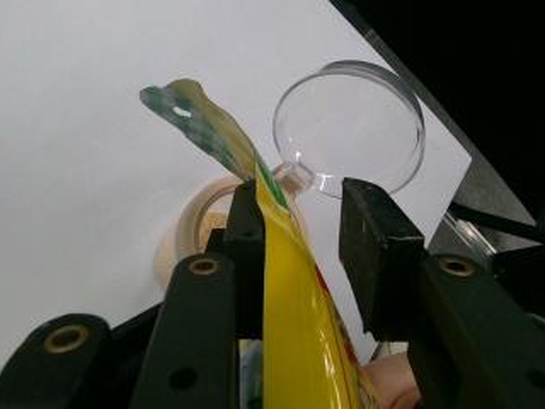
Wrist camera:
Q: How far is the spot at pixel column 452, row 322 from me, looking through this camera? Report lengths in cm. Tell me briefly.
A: The depth of the spot at pixel column 452, row 322 is 6.2 centimetres.
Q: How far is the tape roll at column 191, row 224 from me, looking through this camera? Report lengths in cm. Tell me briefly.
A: The depth of the tape roll at column 191, row 224 is 20.1 centimetres.
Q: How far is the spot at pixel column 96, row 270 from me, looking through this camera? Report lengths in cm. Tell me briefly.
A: The depth of the spot at pixel column 96, row 270 is 25.8 centimetres.
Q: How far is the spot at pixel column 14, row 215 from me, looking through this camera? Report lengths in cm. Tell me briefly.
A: The depth of the spot at pixel column 14, row 215 is 24.5 centimetres.
